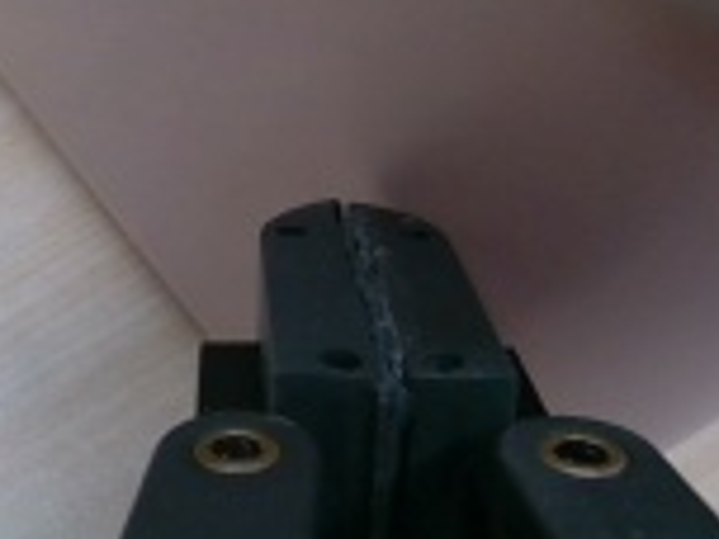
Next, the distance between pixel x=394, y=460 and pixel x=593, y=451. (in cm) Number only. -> 1.5
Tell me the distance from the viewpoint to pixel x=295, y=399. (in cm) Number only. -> 8.2
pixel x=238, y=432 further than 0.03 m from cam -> yes
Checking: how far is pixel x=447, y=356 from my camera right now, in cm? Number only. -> 8.3
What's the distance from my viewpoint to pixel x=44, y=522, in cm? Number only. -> 15.6
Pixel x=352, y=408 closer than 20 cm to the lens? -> yes
